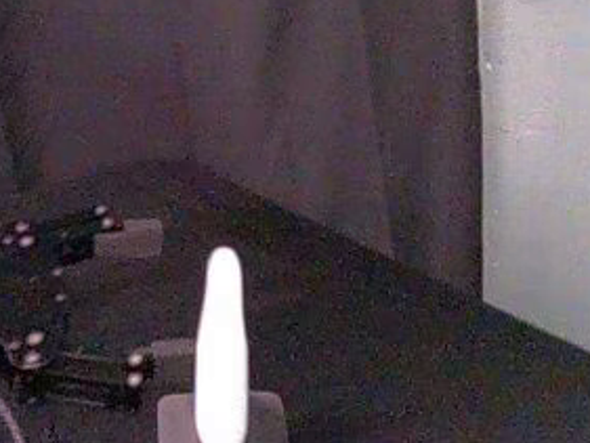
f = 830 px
Nearer to camera: the spot at (320,429), or the spot at (486,152)?
Options: the spot at (320,429) | the spot at (486,152)
Answer: the spot at (320,429)
The spot at (103,376) is how far from the camera?
Options: 69.1 cm | 33.8 cm | 141.3 cm | 16.5 cm
Answer: 33.8 cm
need distance the spot at (103,376) to the spot at (486,311)
Options: 118.0 cm | 30.3 cm | 59.8 cm | 232.9 cm
Answer: 30.3 cm
Checking: how far is the spot at (486,311) from my camera right now?
Options: 56.8 cm | 30.7 cm | 16.6 cm
Answer: 56.8 cm
Camera-wise, the spot at (112,137) or the spot at (420,366), which is closer?
Options: the spot at (112,137) | the spot at (420,366)
Answer: the spot at (420,366)
What's the camera depth reading for the spot at (101,127)?
Options: 125.9 cm | 85.1 cm | 186.3 cm | 275.7 cm
Answer: 85.1 cm
